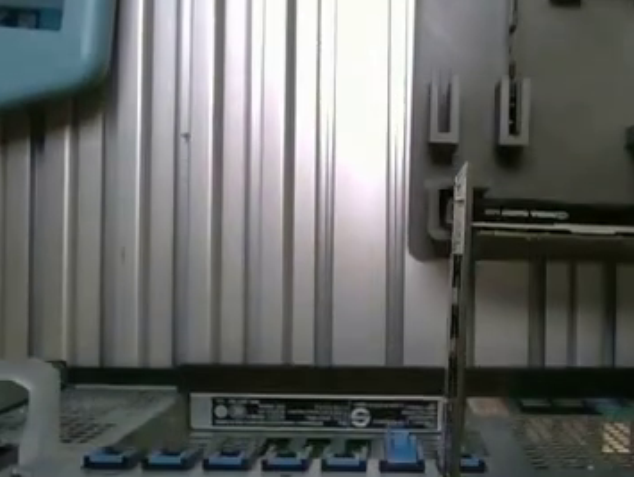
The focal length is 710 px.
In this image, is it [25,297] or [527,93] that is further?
[25,297]

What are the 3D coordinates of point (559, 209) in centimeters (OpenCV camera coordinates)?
(10.7, -1.3, 30.2)

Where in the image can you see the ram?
(458, 356)

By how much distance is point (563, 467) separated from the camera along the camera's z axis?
0.24 metres

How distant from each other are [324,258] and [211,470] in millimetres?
165

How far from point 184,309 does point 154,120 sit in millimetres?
106

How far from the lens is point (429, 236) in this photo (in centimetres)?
38.0

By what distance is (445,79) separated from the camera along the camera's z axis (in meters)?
0.37

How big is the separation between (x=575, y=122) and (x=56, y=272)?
0.30 metres

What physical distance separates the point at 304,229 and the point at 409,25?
128mm

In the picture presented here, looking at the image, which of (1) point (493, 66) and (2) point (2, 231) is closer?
(1) point (493, 66)

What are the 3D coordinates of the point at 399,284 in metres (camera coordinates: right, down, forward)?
(0.046, 0.026, 0.387)

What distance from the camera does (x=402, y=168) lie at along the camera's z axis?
1.276 feet

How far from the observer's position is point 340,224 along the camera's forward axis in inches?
15.40

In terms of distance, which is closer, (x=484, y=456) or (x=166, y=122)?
(x=484, y=456)

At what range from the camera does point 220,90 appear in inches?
15.76

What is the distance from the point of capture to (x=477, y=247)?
37.7 cm

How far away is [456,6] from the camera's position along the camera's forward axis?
1.250ft
